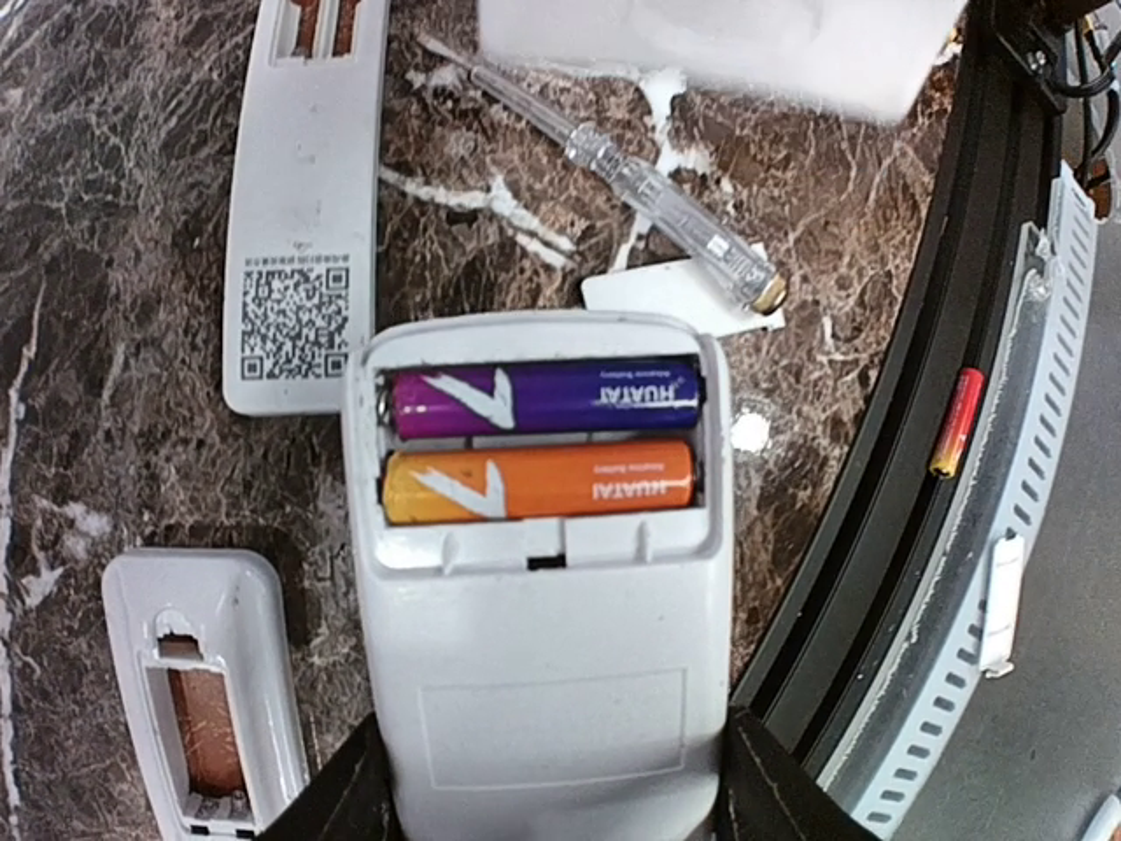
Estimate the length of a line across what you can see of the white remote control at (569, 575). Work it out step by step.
Real size: about 5.0 cm
Edge pixels: (356, 575), (731, 575)
Apparent size = 731 - 356 = 375 px
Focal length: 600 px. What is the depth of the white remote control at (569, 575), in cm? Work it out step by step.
Distance = focal length * real size / apparent size = 600 * 5.0 / 375 = 8.0 cm
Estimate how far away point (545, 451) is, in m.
0.079
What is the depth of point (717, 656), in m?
0.078
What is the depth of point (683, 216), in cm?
15.7
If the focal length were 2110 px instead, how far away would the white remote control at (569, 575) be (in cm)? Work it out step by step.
Distance = focal length * real size / apparent size = 2110 * 5.0 / 375 = 28.1 cm
